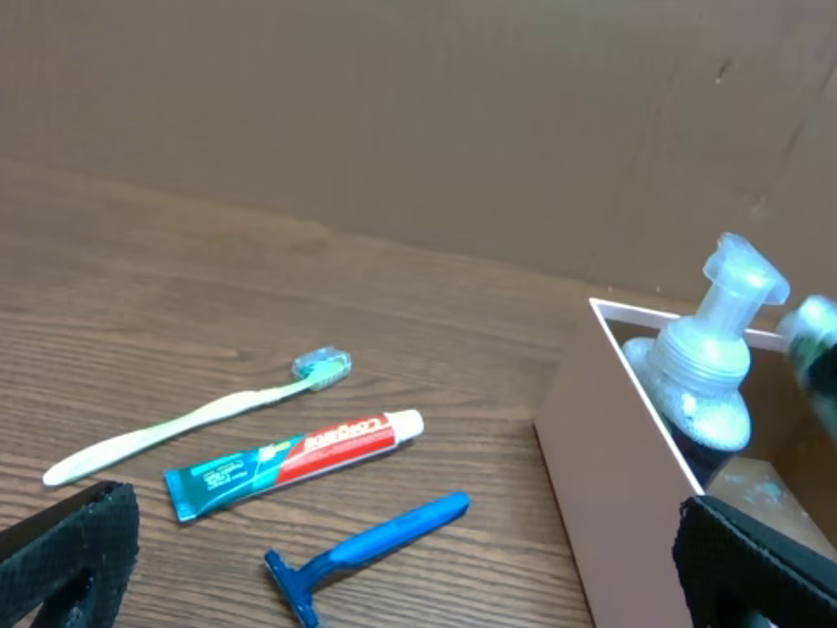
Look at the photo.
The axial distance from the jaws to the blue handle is 144 millimetres.
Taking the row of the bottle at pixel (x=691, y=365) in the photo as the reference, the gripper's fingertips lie below it.
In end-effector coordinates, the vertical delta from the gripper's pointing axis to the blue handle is 150 millimetres down.
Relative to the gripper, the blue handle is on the right.
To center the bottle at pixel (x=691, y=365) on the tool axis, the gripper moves 136 millimetres to the right and 66 millimetres down.
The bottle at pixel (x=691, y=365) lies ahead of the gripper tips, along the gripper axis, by 159 millimetres.
